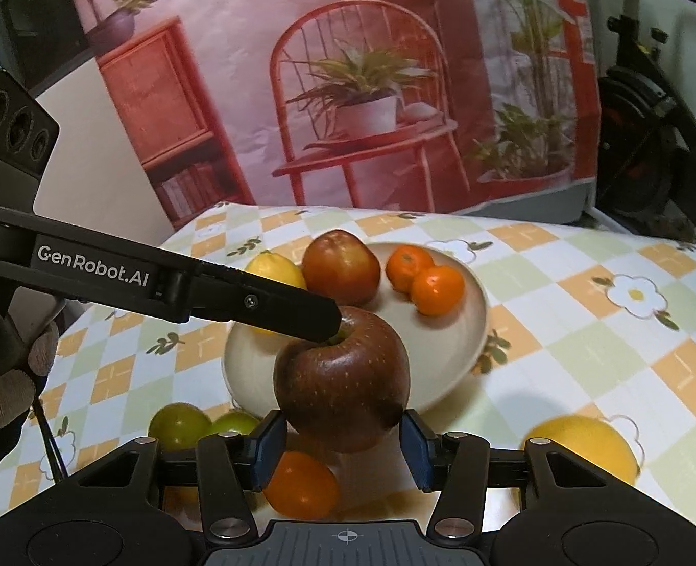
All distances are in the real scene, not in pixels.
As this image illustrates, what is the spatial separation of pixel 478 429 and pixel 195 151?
817 millimetres

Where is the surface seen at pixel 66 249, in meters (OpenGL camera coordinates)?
(-0.076, 0.012, -0.082)

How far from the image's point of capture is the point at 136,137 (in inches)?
28.68

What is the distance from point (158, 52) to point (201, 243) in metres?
0.495

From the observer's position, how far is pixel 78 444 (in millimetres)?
268

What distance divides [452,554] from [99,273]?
4.08 inches

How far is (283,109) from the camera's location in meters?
0.791

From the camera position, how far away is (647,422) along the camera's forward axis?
0.543ft

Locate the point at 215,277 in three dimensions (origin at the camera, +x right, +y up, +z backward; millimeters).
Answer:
(-41, 2, -115)

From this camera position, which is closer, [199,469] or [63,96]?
[199,469]

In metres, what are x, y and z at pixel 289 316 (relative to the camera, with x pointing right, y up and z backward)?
(-0.021, -0.012, -0.135)

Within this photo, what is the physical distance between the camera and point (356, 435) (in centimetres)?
13.1

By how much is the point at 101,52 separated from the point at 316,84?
1.664 feet

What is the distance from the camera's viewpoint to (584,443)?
0.125 meters

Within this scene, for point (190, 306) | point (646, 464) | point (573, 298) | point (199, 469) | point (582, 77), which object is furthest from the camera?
point (582, 77)

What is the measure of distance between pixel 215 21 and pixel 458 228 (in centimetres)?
68.9

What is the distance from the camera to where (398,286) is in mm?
306

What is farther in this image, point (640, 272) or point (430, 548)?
point (640, 272)

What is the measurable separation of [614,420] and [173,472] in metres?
0.228

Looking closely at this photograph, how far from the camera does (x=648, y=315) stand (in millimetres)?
229

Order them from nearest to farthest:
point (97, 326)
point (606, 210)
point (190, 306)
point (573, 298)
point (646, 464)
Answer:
point (190, 306), point (646, 464), point (573, 298), point (97, 326), point (606, 210)

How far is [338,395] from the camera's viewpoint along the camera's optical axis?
0.414 feet

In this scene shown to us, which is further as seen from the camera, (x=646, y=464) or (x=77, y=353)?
(x=77, y=353)
